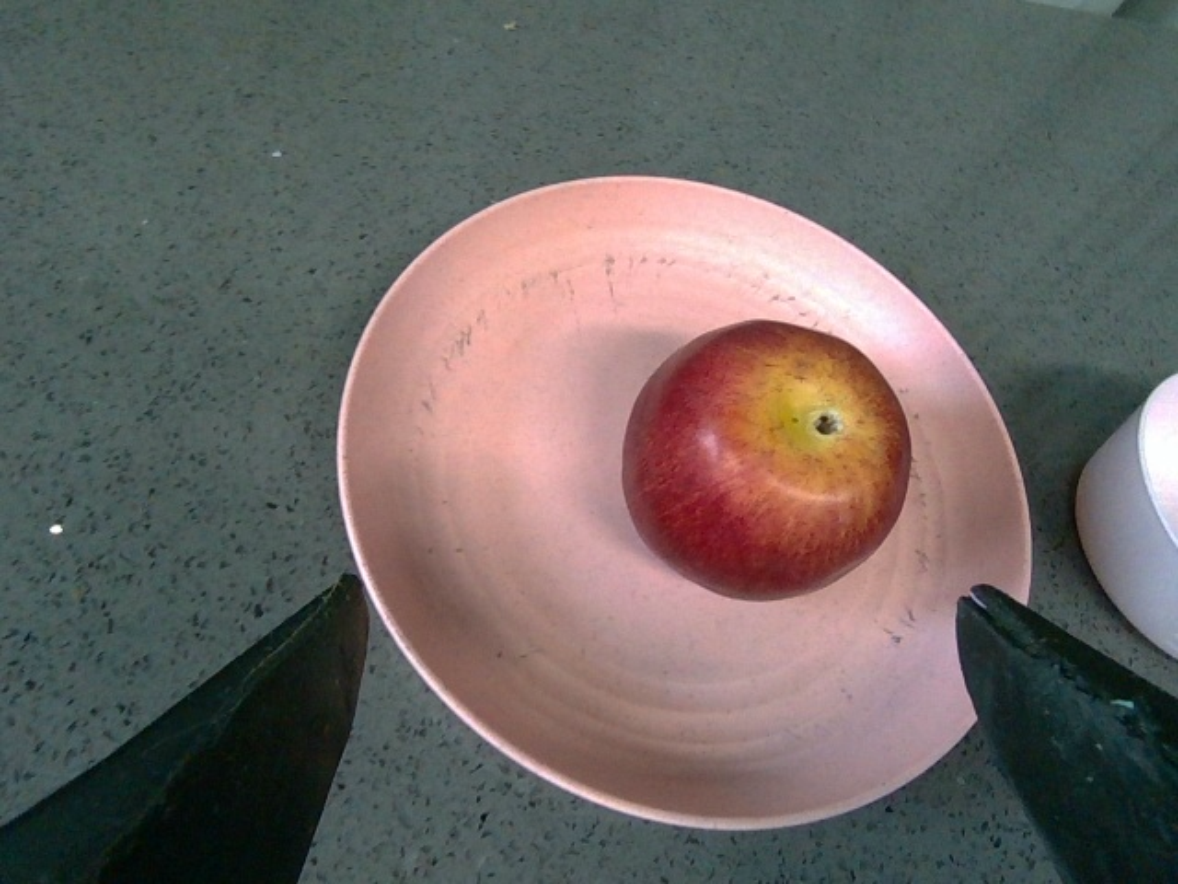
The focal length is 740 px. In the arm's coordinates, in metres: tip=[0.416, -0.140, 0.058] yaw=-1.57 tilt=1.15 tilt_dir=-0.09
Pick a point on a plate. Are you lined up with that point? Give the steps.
Plate: at (669, 700)
Going straight down, the gripper lands at: (532, 759)
Gap right in the image ≈ 0.043 m
Gap up in the image ≈ 0.023 m
Image right, in the arm's axes = (cos(yaw), sin(yaw)) = (cos(-1.57), sin(-1.57)) = (0.001, -1.000)
Image up, in the arm's axes = (-sin(yaw), cos(yaw)) = (1.000, 0.001)
Move = gap right × image right + gap up × image up = 0.043 × (0.001, -1.000) + 0.023 × (1.000, 0.001) = (0.023, -0.043) m
New position = tip + move = (0.416, -0.140) + (0.023, -0.043) = (0.439, -0.183) m
Length of the move = √(0.023² + (-0.043)²) = 0.049 m
Lined up (within 0.02 m)? 0.049 ≥ 0.02, so no
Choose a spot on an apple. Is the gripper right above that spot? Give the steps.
Apple: at (766, 450)
Going straight down, the gripper lands at: (532, 759)
Gap right in the image ≈ 0.046 m
Gap up in the image ≈ 0.065 m
Image right, in the arm's axes = (cos(yaw), sin(yaw)) = (cos(-1.57), sin(-1.57)) = (0.001, -1.000)
Image up, in the arm's axes = (-sin(yaw), cos(yaw)) = (1.000, 0.001)
Move = gap right × image right + gap up × image up = 0.046 × (0.001, -1.000) + 0.065 × (1.000, 0.001) = (0.065, -0.046) m
New position = tip + move = (0.416, -0.140) + (0.065, -0.046) = (0.481, -0.186) m
Length of the move = √(0.065² + (-0.046)²) = 0.080 m
Lined up (within 0.02 m)? 0.080 ≥ 0.02, so no
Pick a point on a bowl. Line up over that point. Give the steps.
Bowl: at (1127, 492)
Going straight down, the gripper lands at: (532, 759)
Gap right in the image ≈ 0.198 m
Gap up in the image ≈ 0.094 m
Image right, in the arm's axes = (cos(yaw), sin(yaw)) = (cos(-1.57), sin(-1.57)) = (0.001, -1.000)
Image up, in the arm's axes = (-sin(yaw), cos(yaw)) = (1.000, 0.001)
Move = gap right × image right + gap up × image up = 0.198 × (0.001, -1.000) + 0.094 × (1.000, 0.001) = (0.094, -0.198) m
New position = tip + move = (0.416, -0.140) + (0.094, -0.198) = (0.510, -0.338) m
Length of the move = √(0.094² + (-0.198)²) = 0.219 m
Lined up to begin with (within 0.02 m)? 0.219 ≥ 0.02, so no
